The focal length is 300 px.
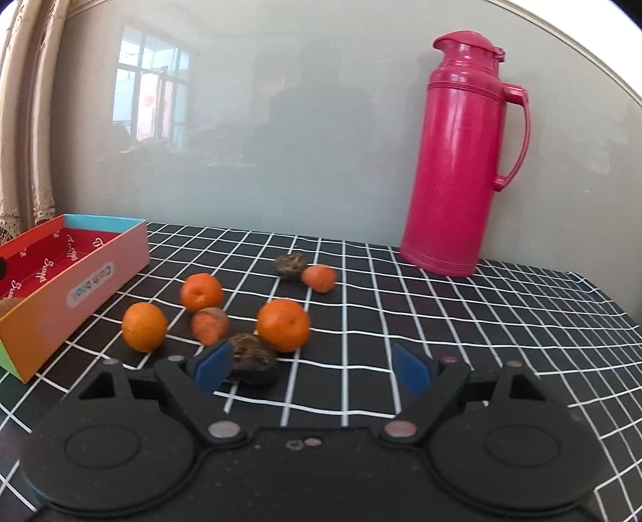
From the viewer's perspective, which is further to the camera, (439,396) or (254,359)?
(254,359)

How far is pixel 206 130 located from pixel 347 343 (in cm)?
44.4

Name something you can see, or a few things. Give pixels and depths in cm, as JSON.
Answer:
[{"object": "tall pink thermos jug", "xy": [457, 161], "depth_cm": 36.7}, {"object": "box", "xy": [76, 280], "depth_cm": 20.5}, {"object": "dark wrinkled fruit", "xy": [253, 357], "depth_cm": 19.4}]

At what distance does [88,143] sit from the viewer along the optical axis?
1.552 feet

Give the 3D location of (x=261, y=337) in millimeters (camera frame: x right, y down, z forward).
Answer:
(-41, 49, 227)

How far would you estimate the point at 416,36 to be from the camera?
0.379 metres

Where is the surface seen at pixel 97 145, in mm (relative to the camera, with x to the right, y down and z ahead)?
(-474, -280, 477)

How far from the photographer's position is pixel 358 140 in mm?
468

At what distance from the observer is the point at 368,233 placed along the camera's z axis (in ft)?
1.741

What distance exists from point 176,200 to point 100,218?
8.28 inches

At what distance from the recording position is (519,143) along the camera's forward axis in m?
0.438

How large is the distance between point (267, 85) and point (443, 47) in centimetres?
30.1

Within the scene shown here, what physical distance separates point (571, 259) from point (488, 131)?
44.2cm

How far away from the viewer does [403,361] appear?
4.41 inches

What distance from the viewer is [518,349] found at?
0.863ft

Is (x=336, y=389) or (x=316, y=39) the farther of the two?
(x=316, y=39)

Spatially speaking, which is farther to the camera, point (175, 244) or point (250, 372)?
point (175, 244)

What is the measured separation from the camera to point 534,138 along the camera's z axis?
429 millimetres
